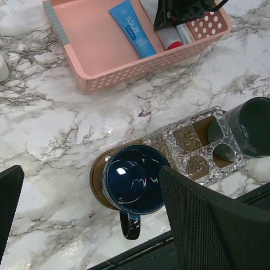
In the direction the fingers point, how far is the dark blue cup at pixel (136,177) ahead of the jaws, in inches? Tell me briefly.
About 4.3in along the axis.
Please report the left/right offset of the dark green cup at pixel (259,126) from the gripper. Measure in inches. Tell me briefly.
10.9in to the right, approximately.
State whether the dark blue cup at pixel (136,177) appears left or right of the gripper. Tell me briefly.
My answer: right.
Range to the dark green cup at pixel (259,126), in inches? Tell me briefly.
15.1in.
